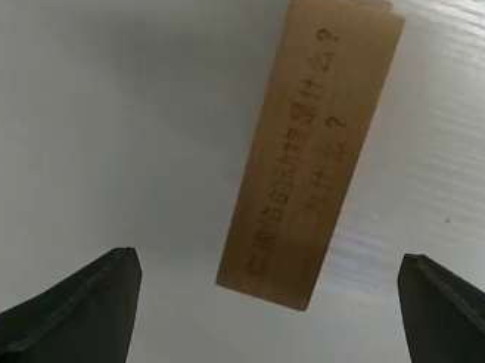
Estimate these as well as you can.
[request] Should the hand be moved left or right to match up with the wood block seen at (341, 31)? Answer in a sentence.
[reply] The answer is right.
